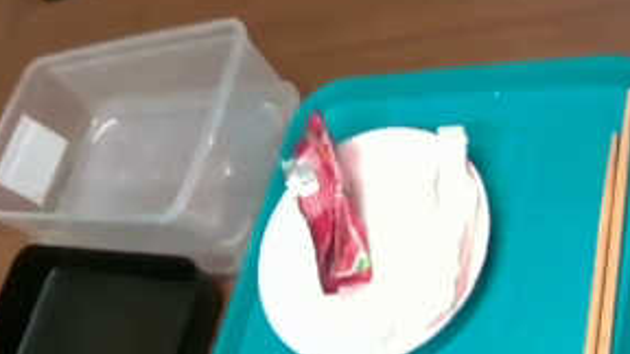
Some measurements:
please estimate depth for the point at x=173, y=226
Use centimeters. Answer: 53.1 cm
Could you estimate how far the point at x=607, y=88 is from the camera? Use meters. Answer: 0.494 m
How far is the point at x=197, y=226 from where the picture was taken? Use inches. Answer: 21.3 in
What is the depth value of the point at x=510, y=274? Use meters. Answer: 0.467 m
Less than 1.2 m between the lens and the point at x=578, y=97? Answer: yes
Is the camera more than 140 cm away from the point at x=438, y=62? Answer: no
